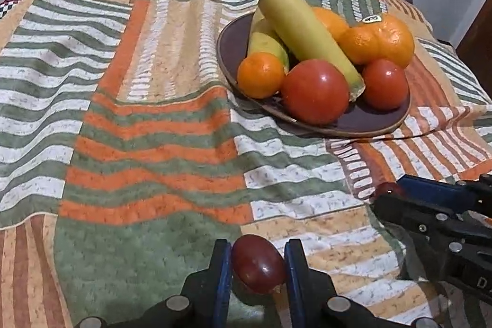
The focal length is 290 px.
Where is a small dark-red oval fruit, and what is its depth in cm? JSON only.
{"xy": [258, 270], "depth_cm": 11.2}
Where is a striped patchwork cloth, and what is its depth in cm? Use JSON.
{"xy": [146, 163], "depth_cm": 18.1}
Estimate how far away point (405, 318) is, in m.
0.13
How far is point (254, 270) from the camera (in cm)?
11.3
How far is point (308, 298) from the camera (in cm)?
8.4
